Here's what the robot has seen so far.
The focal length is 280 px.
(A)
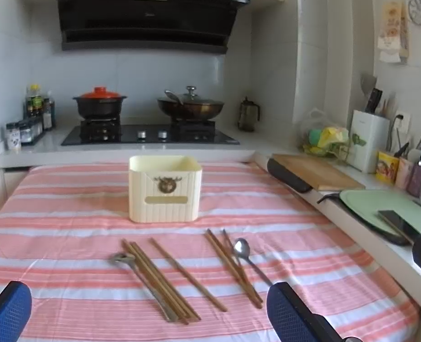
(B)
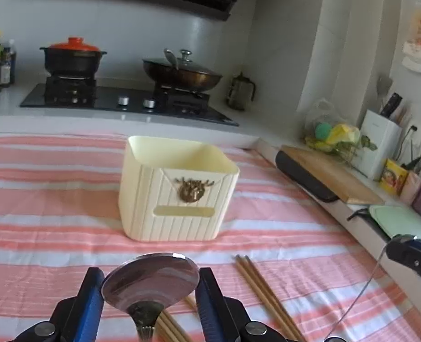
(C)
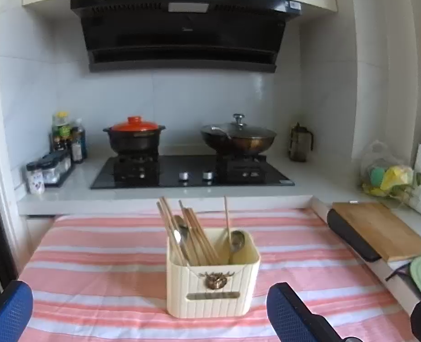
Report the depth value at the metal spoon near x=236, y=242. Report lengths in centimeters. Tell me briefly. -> About 55.3 cm from the camera.
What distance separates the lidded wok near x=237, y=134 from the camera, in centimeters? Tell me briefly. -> Estimated at 103.6 cm.
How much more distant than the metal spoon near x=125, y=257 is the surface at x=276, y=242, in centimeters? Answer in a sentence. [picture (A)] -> The surface at x=276, y=242 is 11.6 cm farther back.
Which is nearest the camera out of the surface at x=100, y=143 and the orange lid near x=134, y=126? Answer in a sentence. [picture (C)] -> The orange lid near x=134, y=126 is closer.
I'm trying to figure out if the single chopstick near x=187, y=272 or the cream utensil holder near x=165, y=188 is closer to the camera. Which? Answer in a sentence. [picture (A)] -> The single chopstick is closer.
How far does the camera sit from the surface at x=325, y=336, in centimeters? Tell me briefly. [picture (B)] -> 32.5 cm.
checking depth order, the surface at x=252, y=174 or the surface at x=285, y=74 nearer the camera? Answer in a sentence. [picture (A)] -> The nearer one is the surface at x=252, y=174.
